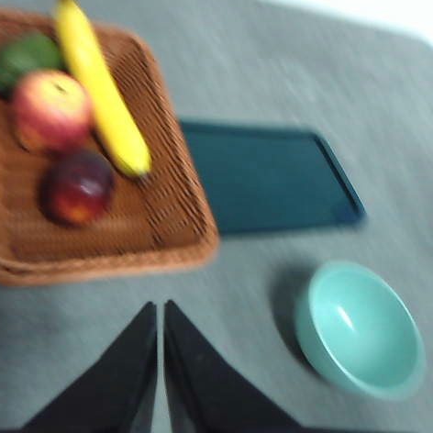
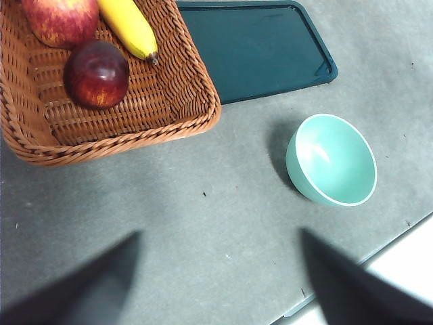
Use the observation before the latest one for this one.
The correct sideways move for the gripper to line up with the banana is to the left.
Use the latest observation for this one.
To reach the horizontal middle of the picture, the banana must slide right.
